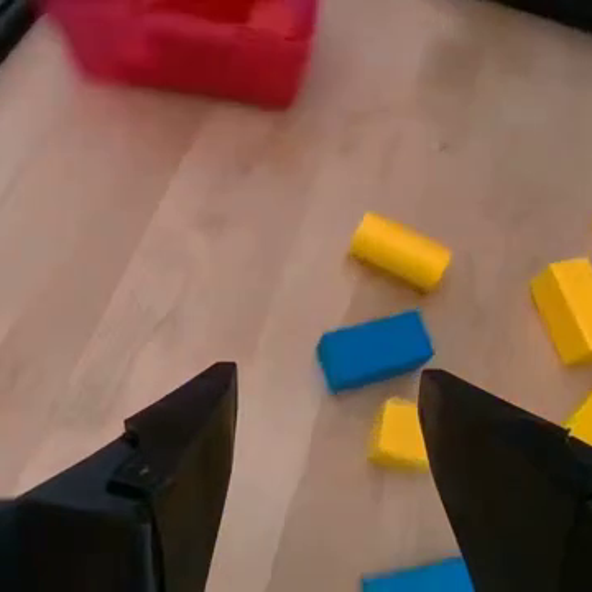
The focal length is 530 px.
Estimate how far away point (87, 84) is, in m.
0.392
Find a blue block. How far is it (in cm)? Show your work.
Position in the image: (375, 349)
Endpoints: (321, 366), (427, 335)
Span in the image = sqrt((427 - 321)**2 + (366 - 335)**2) = 110 px
Physical span ~ 6.4 cm
Depth = focal length * physical span / span in the image = 530 * 6.4 / 110 = 30.8 cm
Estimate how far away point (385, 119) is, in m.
0.408
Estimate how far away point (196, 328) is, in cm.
32.3
